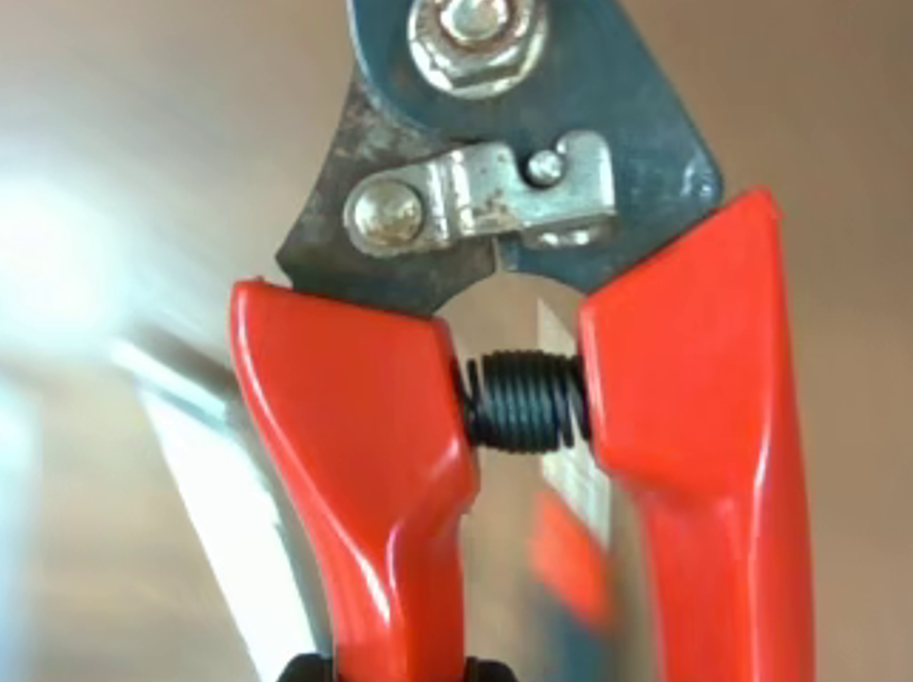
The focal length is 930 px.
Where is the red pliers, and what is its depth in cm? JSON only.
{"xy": [516, 163], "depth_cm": 7.7}
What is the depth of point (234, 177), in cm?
28.7
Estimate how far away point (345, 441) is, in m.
0.080
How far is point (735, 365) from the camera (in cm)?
7.4
